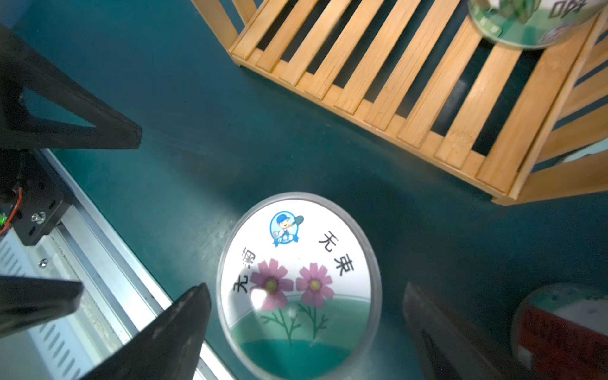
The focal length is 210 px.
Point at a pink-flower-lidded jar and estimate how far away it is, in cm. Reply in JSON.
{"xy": [300, 287], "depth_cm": 10.2}
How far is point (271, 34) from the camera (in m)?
0.237
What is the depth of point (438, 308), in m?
0.078
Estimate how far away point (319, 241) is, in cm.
10.5
